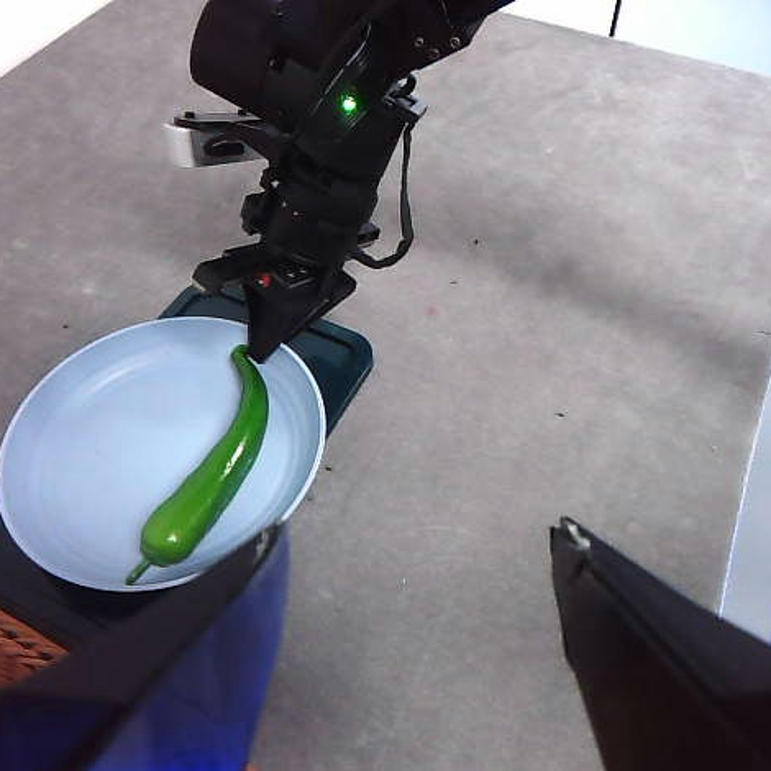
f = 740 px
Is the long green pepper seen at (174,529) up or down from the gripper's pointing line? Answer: down
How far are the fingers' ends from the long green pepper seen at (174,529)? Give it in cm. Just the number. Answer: 34.7
